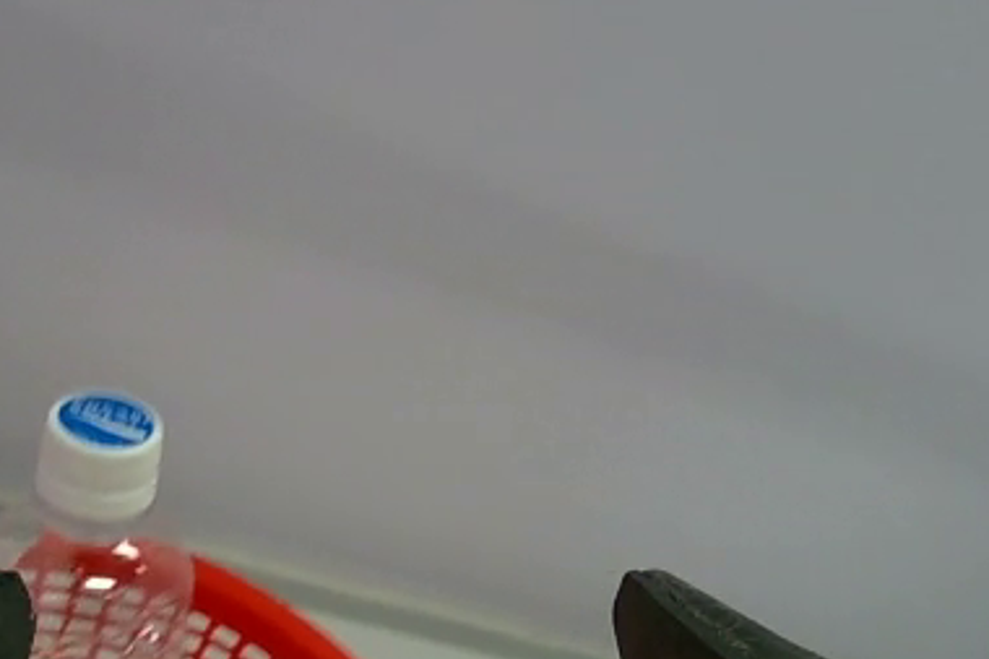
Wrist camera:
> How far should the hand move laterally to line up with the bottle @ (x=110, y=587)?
left 65 mm
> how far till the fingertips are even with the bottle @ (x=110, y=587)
about 77 mm
